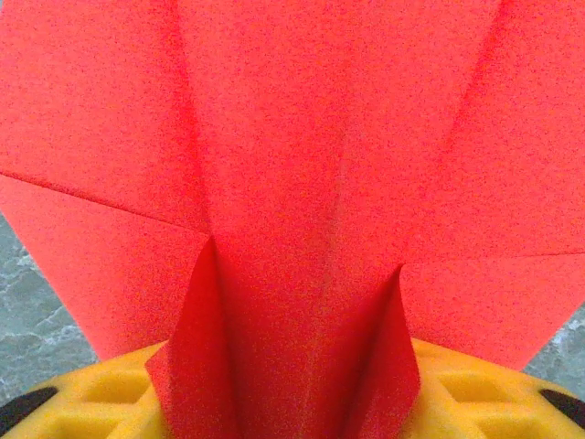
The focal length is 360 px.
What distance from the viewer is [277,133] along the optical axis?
0.214 ft

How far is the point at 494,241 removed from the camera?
2.99 inches

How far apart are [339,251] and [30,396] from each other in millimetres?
61

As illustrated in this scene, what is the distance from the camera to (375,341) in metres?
0.09

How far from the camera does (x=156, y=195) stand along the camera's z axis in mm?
78

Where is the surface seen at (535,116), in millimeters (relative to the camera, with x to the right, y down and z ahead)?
(46, -19, 68)

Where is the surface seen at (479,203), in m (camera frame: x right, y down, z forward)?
(0.038, -0.003, 0.074)

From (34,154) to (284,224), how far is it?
0.181ft

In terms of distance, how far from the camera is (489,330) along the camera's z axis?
0.271ft

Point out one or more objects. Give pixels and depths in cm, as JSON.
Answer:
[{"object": "bright red creased paper plane", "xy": [302, 165], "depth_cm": 6.7}]

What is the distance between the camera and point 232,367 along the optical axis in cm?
9.0

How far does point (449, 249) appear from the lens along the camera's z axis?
7.7 cm

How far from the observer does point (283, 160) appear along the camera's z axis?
67 mm

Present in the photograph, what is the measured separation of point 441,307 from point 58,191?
3.52 inches

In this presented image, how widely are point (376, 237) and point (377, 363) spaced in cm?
3.1
